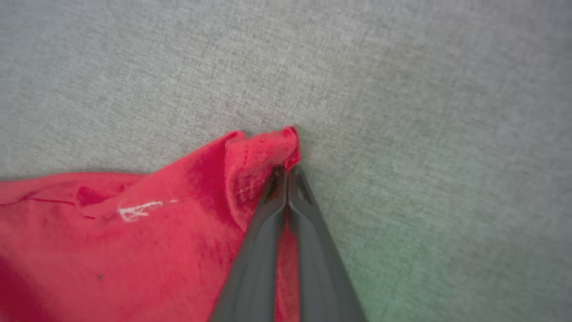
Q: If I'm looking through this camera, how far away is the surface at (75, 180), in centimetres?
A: 10.0 centimetres
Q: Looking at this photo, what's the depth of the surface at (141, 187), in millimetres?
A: 90 millimetres
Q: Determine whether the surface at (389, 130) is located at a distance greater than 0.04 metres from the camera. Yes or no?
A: yes
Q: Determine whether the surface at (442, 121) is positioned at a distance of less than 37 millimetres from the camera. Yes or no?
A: no
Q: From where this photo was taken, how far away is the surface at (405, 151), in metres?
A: 0.085 metres
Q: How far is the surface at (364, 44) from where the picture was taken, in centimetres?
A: 8.6 centimetres
